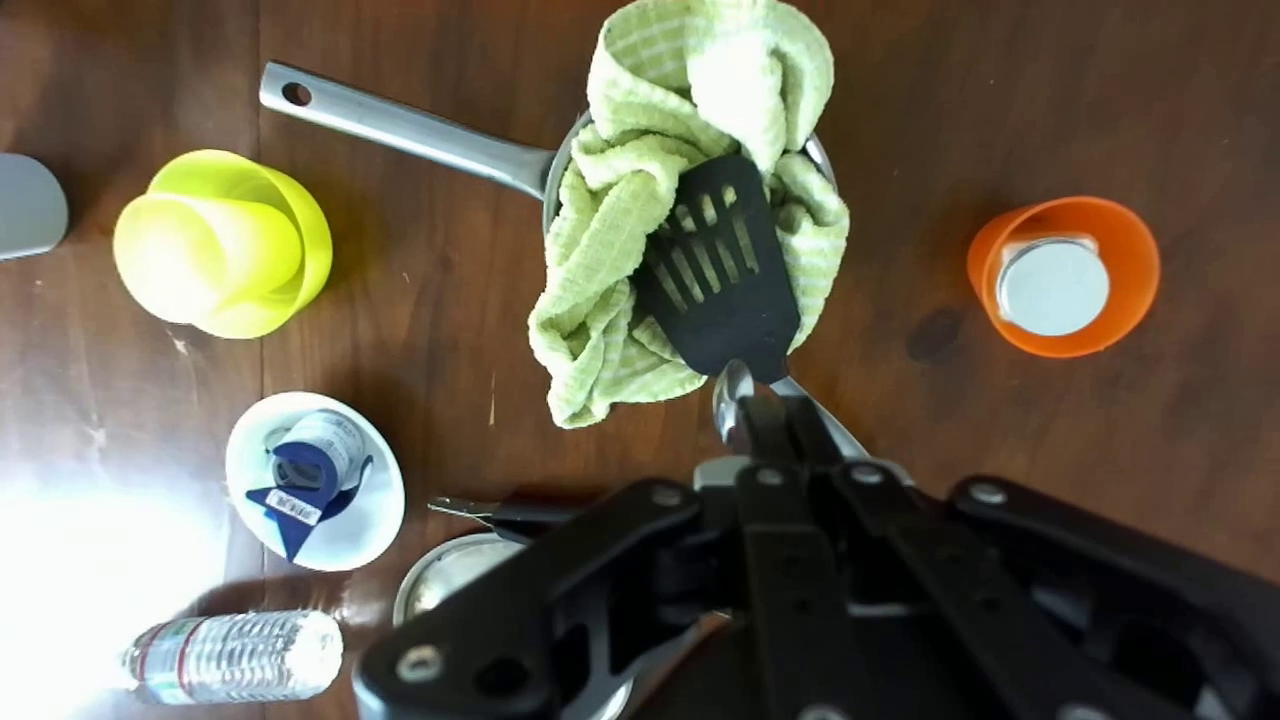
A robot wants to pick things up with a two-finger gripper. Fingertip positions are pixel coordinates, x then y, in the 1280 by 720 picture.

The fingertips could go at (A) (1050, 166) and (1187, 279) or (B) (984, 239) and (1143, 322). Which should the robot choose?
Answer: B

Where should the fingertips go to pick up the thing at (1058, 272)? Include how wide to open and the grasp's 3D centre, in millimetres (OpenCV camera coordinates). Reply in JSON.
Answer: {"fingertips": [[1009, 214], [1134, 337]], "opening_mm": 86, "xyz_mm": [206, -43, 356]}

